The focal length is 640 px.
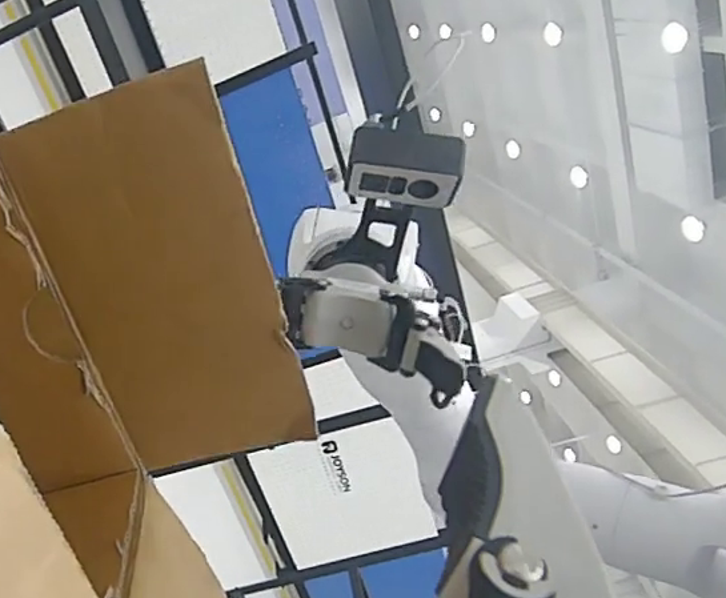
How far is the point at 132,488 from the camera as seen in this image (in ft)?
1.112

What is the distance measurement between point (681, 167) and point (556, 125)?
3.550 feet

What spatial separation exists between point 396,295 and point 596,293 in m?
6.497

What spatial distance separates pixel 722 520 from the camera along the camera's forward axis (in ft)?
1.989

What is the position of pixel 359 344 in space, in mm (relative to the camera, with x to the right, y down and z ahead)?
(-3, 29, 428)

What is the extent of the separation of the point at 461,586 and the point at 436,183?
346mm

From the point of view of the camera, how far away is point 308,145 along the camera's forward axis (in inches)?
119.17

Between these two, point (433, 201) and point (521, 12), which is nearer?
point (433, 201)

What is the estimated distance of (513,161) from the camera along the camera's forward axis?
22.637ft

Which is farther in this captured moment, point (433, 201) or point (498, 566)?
point (433, 201)

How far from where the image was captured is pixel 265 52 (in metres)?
2.855

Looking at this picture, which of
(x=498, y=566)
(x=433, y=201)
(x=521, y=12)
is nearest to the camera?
(x=498, y=566)

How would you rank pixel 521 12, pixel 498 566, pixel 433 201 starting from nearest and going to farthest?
1. pixel 498 566
2. pixel 433 201
3. pixel 521 12

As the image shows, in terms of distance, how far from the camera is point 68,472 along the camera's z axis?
13.10 inches

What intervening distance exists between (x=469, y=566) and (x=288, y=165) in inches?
120.28

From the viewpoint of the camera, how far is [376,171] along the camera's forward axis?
0.408 meters

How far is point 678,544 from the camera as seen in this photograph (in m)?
0.609

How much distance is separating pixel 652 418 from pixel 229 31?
4.791 meters

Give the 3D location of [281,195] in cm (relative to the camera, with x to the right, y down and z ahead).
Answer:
(-37.9, -49.4, 309.7)

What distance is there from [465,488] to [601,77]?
6.379 meters

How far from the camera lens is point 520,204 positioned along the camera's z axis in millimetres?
6946

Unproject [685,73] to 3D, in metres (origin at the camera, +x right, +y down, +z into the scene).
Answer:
(2.289, -1.625, 5.509)
